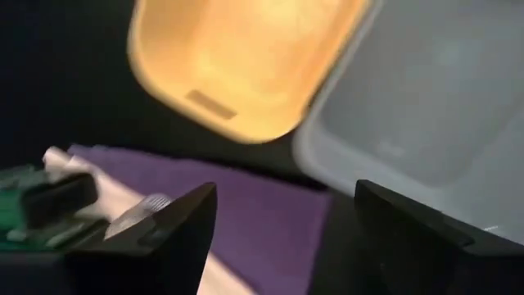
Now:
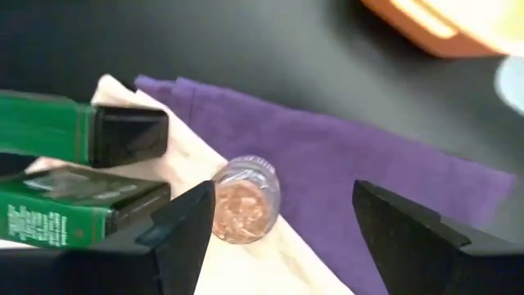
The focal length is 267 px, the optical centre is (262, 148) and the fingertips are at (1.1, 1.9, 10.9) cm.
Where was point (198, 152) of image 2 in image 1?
[123, 193]
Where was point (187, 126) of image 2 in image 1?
[110, 176]
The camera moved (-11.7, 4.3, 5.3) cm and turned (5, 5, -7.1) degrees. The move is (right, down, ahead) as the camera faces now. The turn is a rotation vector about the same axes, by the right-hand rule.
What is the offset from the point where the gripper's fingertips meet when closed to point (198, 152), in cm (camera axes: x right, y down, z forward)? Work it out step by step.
Same point in image 1: (123, 193)
Lens distortion: small
With the camera's turn undone = (123, 193) rotated by (-5, -5, 7.1) degrees = (83, 200)
Shift in x = 83 - 198 = -115 px
Pixels from centre = 83 - 262 = -179 px
Depth = (focal length * move right - pixels from centre * move ahead) / shift = (267 * (-11.7) - (-179) * 5.3) / (-115) = (-3123.9 - (-948.7)) / (-115) = -2175.2 / (-115) = 18.9 cm
Right of the camera = (x - centre x) * depth / focal length = (198 - 262) * 18.9 / 267 = -4.5 cm
Down from the camera = (y - centre y) * depth / focal length = (152 - 148) * 18.9 / 267 = 0.3 cm
From the fingertips = (right, down, depth) - fingertips = (-4.5, 0.3, 18.9) - (1.1, 1.9, 10.9) = (-5.6, -1.6, 8.0) cm
Between the fingers? no
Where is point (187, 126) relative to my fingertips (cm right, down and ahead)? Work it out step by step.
Same point in image 1: (110, 176)
Lens distortion: small
With the camera's turn undone = (110, 176) rotated by (-5, -5, 7.1) degrees = (72, 180)
Shift in x = 72 - 187 = -115 px
Pixels from centre = 72 - 262 = -190 px
Depth = (focal length * move right - pixels from centre * move ahead) / shift = (267 * (-11.7) - (-190) * 5.3) / (-115) = (-3123.9 - (-1007)) / (-115) = -2116.9 / (-115) = 18.4 cm
Right of the camera = (x - centre x) * depth / focal length = (187 - 262) * 18.4 / 267 = -5.2 cm
Down from the camera = (y - centre y) * depth / focal length = (126 - 148) * 18.4 / 267 = -1.5 cm
From the fingertips = (right, down, depth) - fingertips = (-5.2, -1.5, 18.4) - (1.1, 1.9, 10.9) = (-6.3, -3.4, 7.5) cm
Between the fingers? no
